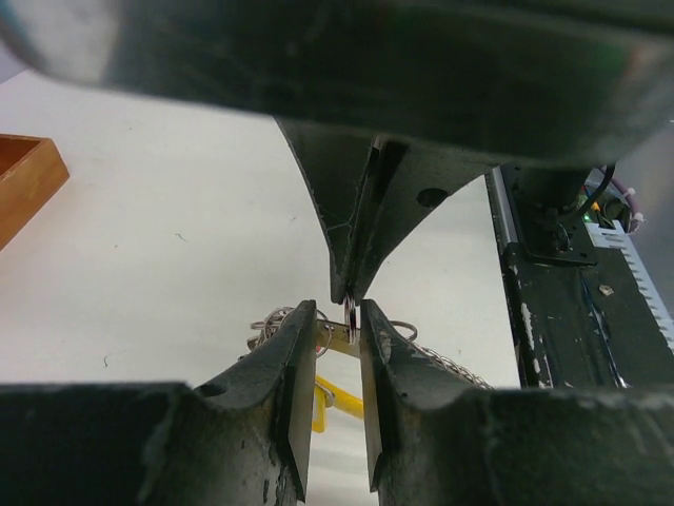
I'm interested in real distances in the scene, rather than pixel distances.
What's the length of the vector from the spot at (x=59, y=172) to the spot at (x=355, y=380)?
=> ~38.4 cm.
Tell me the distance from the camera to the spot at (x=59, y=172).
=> ~43.5 cm.
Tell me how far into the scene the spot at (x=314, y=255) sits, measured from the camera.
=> ~38.7 cm.
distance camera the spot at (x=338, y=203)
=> ~11.2 cm.
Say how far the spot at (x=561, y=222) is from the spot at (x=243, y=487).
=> ~44.1 cm.
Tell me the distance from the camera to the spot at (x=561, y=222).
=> ~42.0 cm.
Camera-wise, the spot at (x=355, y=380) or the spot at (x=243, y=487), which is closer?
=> The spot at (x=243, y=487).
